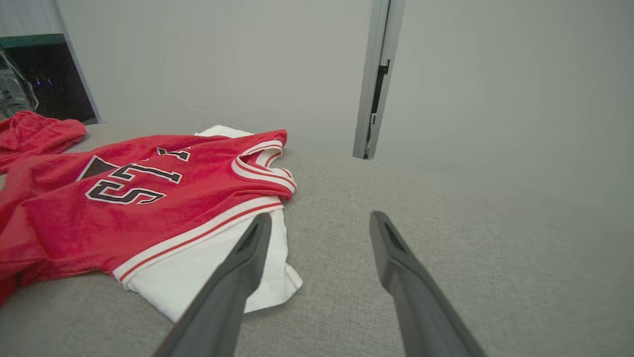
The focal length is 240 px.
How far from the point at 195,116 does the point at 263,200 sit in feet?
2.307

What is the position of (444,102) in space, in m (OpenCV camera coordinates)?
(0.320, -0.241, 0.601)

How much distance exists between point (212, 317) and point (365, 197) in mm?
270

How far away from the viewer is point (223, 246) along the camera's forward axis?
0.219m

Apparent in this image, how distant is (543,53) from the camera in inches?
19.49

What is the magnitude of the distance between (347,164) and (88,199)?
1.102ft

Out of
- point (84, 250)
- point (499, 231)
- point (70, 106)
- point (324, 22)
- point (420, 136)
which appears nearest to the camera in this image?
point (84, 250)

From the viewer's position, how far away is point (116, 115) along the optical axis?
0.894 meters

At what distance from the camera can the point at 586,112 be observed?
522mm

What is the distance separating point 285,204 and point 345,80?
1.585 ft

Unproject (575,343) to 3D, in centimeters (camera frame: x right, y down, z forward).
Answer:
(20.1, 11.2, 17.5)

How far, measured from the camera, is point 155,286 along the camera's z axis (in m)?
0.183

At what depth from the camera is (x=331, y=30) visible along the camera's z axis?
1.918 feet

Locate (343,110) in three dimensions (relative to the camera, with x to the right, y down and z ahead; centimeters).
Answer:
(7.5, -24.5, 67.7)

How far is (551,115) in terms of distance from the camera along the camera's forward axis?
54.6 cm

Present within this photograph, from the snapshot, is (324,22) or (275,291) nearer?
(275,291)

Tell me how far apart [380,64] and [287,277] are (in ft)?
1.988

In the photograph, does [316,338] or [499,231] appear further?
[499,231]

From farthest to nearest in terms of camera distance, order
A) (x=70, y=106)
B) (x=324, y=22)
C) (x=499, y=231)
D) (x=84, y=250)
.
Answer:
(x=70, y=106)
(x=324, y=22)
(x=499, y=231)
(x=84, y=250)

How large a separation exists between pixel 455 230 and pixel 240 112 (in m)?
0.696

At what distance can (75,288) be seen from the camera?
0.628 feet

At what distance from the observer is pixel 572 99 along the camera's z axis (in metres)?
0.518

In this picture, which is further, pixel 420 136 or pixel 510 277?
pixel 420 136
